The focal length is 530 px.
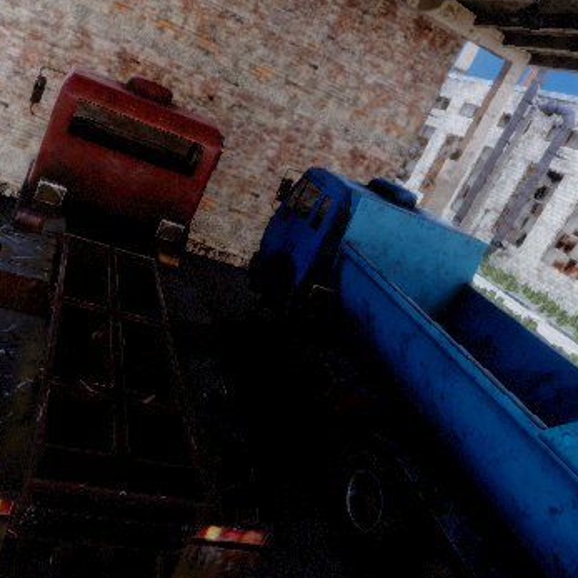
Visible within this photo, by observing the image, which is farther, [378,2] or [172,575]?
[378,2]

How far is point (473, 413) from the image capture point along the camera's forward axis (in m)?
6.21

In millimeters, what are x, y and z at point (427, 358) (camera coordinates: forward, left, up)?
(6956, -1638, -799)

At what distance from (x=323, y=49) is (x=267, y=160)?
3.02m

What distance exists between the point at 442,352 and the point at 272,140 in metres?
8.22

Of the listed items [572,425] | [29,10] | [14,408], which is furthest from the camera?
[29,10]

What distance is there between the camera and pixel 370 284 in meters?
8.24

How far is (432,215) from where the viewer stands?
10.7m

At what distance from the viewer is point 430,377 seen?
6896 mm

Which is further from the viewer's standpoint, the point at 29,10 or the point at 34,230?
the point at 29,10

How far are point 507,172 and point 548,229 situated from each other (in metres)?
5.63

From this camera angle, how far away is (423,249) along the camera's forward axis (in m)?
9.62

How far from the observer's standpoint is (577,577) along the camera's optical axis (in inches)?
205

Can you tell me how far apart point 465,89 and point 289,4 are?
35.1m

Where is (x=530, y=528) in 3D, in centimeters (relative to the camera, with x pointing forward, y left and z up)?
(570, -223, -221)

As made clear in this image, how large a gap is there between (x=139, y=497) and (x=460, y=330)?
7.07 meters

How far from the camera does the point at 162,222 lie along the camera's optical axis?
9.04 meters

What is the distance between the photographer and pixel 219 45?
11.7m

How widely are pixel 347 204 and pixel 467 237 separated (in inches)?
89.0

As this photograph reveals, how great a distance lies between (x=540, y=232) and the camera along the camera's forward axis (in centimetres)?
3416

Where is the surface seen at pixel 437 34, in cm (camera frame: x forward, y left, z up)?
(1331, -367, 647)

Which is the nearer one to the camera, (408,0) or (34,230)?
(34,230)

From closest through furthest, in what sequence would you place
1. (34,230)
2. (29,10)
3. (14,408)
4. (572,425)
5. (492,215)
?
(14,408) → (572,425) → (34,230) → (29,10) → (492,215)
